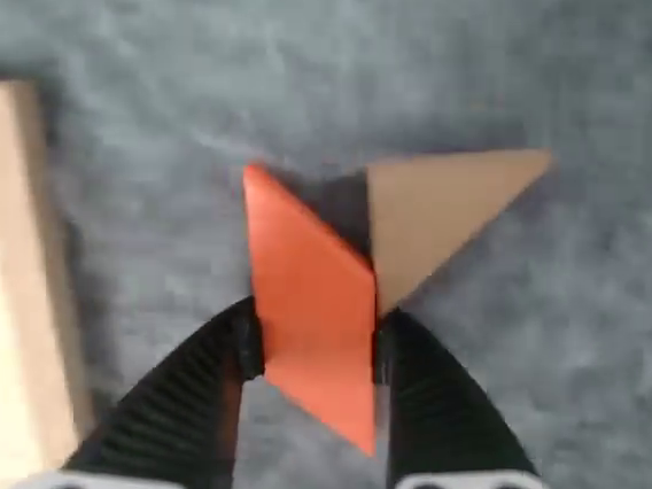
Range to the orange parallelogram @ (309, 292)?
10.8 centimeters.
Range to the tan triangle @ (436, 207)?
9.5 centimeters.
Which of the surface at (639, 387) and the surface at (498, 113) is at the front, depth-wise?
The surface at (498, 113).
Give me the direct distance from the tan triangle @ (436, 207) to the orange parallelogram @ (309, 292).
3.2 centimeters.
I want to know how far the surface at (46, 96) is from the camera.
10.1 centimeters.
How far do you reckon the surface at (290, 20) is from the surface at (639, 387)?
11.5 centimeters.
